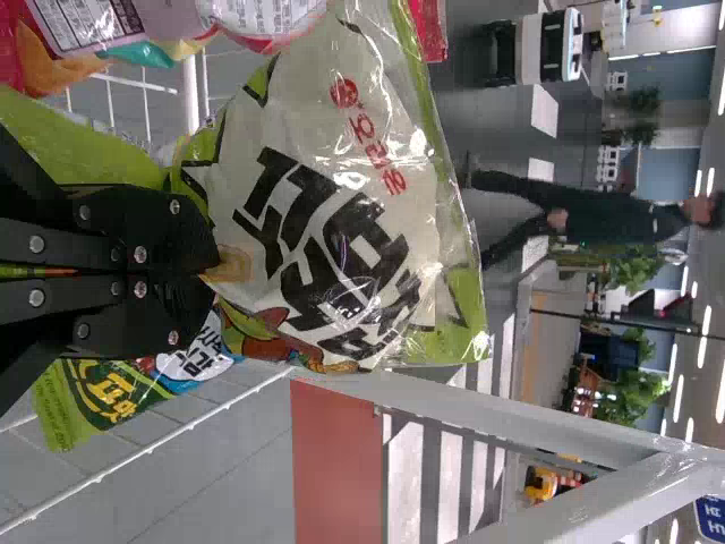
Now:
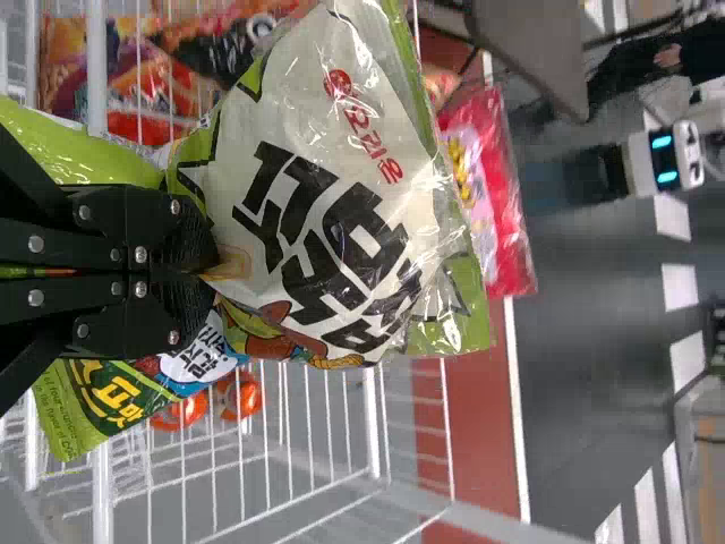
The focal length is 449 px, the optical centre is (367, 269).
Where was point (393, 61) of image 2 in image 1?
moved
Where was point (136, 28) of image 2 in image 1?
out of view
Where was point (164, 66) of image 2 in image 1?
out of view
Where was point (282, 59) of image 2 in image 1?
moved
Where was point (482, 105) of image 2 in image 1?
out of view
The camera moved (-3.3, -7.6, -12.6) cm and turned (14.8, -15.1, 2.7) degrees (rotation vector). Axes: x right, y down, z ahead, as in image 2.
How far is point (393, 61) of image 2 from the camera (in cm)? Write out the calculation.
Same point in image 1: it moved, so can't triangulate
Depth by eye ≈ 15.3 cm
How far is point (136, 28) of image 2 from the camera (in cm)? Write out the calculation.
Same point in image 1: out of view, so can't triangulate
Depth by eye ≈ 50.0 cm
